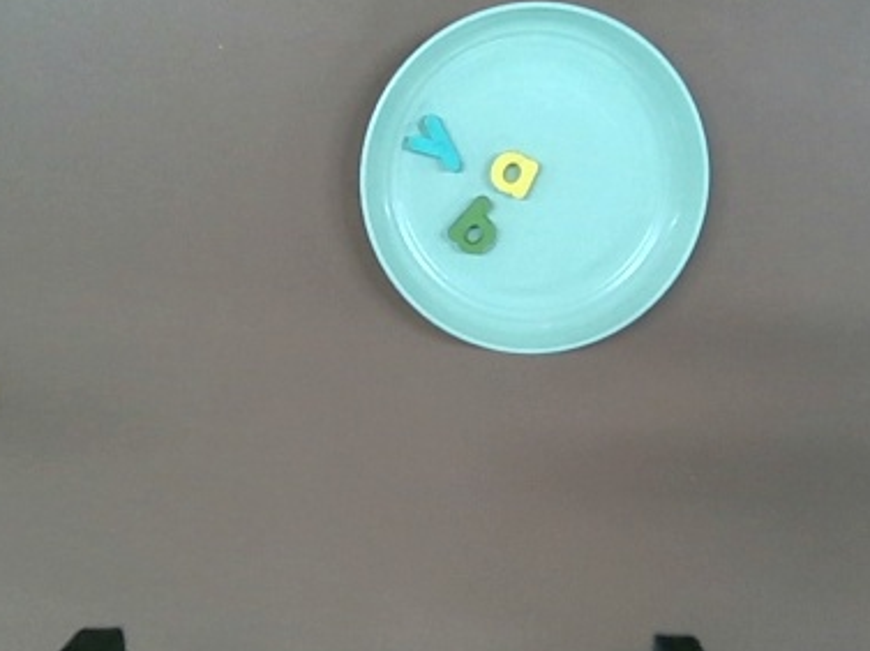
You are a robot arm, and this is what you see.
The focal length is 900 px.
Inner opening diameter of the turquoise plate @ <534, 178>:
18.7 cm
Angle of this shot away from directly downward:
15 deg
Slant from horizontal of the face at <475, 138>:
2 deg
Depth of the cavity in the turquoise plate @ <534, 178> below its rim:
2.1 cm
